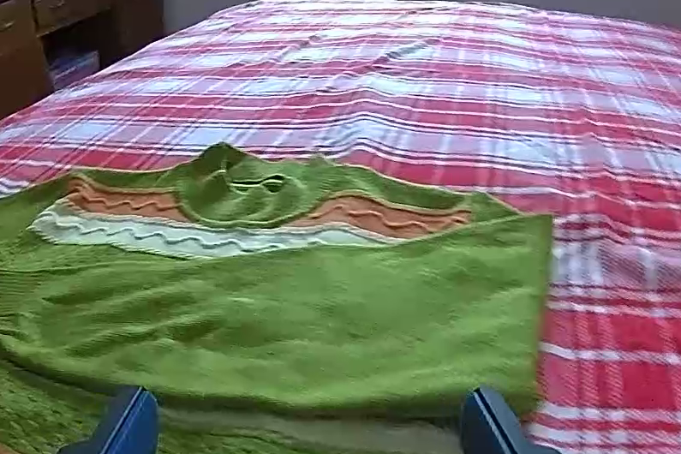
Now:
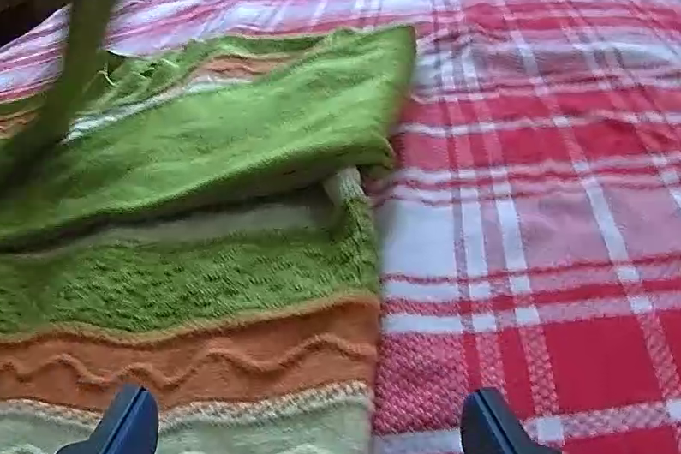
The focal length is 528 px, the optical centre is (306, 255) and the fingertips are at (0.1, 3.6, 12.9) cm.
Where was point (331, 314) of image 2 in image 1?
out of view
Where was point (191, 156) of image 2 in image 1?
[340, 339]
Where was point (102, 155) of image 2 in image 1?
[238, 302]
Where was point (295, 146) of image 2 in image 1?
[455, 371]
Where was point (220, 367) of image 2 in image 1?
out of view
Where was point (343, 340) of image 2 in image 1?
out of view
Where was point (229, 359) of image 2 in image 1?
out of view
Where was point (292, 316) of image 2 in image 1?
out of view
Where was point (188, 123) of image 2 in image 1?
[333, 292]
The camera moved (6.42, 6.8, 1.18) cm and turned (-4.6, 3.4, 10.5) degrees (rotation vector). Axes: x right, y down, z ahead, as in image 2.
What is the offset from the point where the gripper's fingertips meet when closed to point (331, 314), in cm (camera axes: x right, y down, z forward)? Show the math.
In image 1: out of view, so can't triangulate
Estimated depth ≈ 15.8 cm
Right of the camera = (x − centre x) × depth / focal length = (331 − 306) × 15.8 / 528 = 0.7 cm
Down from the camera = (y − centre y) × depth / focal length = (314 − 255) × 15.8 / 528 = 1.8 cm
Offset = (right, down, depth) − fingertips = (0.7, 1.8, 15.8) − (0.1, 3.6, 12.9) = (0.6, -1.8, 2.9) cm
Between the fingers? no
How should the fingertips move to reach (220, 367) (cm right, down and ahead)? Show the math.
In image 1: out of view, so can't triangulate
Estimated depth ≈ 15.2 cm
Right of the camera = (x − centre x) × depth / focal length = (220 − 306) × 15.2 / 528 = -2.5 cm
Down from the camera = (y − centre y) × depth / focal length = (367 − 255) × 15.2 / 528 = 3.2 cm
Offset = (right, down, depth) − fingertips = (-2.5, 3.2, 15.2) − (0.1, 3.6, 12.9) = (-2.6, -0.4, 2.3) cm
Between the fingers? no
